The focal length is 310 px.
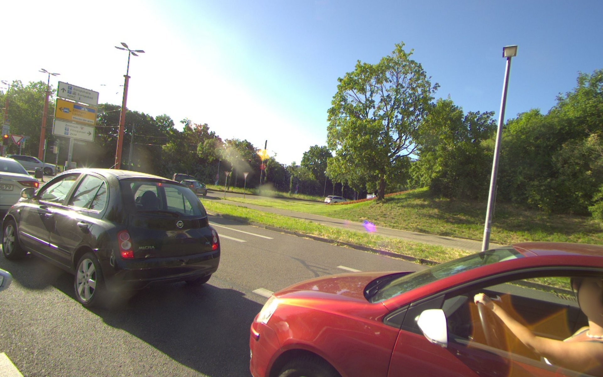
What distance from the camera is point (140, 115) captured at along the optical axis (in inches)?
2618

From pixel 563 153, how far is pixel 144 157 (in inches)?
2622

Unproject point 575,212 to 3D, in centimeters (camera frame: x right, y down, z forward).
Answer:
(1419, 80, 1614)

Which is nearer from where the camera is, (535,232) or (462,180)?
(535,232)

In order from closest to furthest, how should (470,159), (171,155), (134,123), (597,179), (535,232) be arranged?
(535,232) → (597,179) → (470,159) → (134,123) → (171,155)

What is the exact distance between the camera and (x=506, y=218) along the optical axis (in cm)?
1698

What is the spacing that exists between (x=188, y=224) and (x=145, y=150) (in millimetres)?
67897

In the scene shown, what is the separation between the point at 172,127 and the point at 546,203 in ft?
241

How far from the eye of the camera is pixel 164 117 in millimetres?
72423

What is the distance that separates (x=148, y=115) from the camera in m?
72.8

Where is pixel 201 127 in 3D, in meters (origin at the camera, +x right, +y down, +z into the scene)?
(-25.99, -17.15, 79.50)

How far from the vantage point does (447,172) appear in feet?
70.5

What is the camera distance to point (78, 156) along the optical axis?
211 ft

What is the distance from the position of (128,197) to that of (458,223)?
17.3 metres

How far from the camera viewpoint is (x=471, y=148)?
19709mm

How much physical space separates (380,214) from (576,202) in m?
10.3

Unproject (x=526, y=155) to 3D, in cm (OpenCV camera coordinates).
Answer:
(1376, -243, 1909)

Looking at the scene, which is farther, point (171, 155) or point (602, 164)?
point (171, 155)

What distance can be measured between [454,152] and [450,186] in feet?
11.6

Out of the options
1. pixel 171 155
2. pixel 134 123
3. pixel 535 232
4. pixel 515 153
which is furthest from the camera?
pixel 171 155

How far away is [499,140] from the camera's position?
925 cm

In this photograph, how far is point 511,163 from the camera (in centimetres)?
1908

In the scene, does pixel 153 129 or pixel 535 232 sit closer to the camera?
pixel 535 232
